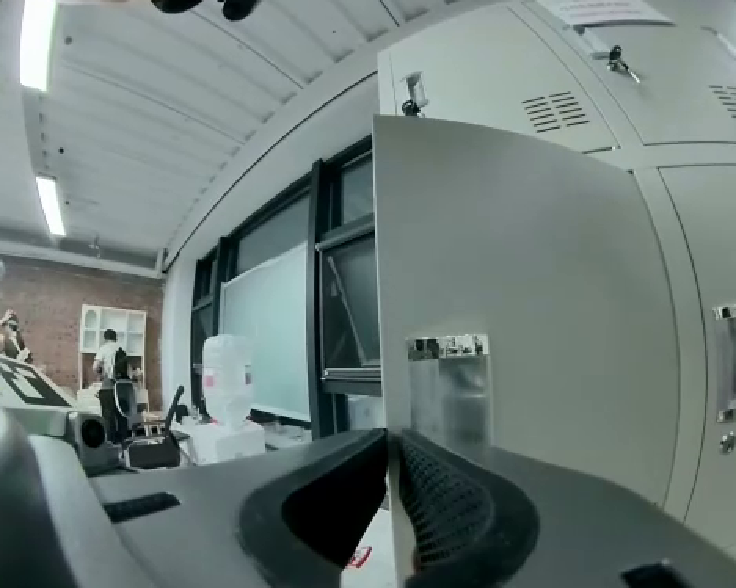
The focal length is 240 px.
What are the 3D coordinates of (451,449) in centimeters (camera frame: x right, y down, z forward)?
(3.1, 6.1, 7.7)

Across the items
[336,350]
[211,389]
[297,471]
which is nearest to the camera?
[297,471]

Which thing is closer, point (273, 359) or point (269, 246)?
point (273, 359)

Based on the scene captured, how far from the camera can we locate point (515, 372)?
0.354 feet

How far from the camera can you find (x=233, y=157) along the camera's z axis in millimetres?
1905

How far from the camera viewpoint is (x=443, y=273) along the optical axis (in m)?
0.121

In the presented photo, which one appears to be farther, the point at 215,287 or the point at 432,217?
the point at 215,287

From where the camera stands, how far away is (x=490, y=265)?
121 millimetres

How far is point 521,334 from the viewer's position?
0.367 feet

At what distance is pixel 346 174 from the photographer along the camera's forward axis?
5.765 ft

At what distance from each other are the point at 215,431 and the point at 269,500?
1.348 m

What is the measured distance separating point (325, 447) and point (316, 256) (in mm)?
1486

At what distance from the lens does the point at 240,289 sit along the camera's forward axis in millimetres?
2302

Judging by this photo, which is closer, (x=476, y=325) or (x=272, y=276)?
(x=476, y=325)

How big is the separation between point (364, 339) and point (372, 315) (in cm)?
15.2

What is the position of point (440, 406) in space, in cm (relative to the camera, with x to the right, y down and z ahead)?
(3.6, 5.7, 10.7)

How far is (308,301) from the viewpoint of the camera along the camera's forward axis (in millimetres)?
1442

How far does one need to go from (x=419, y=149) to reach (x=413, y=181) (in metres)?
0.027

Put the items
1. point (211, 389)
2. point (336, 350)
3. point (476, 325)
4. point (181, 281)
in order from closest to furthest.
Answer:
point (476, 325) < point (211, 389) < point (336, 350) < point (181, 281)

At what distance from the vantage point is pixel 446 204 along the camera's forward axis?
5.13 inches

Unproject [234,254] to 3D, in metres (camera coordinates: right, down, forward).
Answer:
(-1.586, -0.480, 2.678)

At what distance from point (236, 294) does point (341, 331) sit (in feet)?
5.002

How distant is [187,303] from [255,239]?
166.6cm
